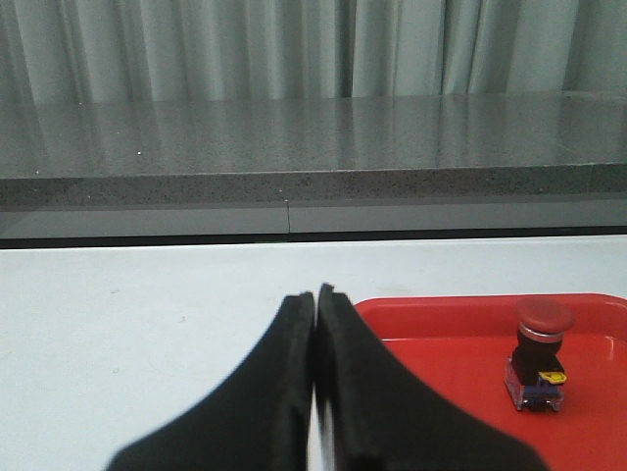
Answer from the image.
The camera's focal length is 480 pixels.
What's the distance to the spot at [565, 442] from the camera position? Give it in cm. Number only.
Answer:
32.6
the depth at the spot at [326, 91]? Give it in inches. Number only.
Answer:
43.0
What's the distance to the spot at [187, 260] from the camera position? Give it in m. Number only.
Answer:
0.583
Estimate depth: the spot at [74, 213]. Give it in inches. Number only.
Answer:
23.7
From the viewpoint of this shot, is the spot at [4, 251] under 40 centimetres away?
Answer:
No
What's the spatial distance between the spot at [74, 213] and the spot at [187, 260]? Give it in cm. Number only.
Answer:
15.5
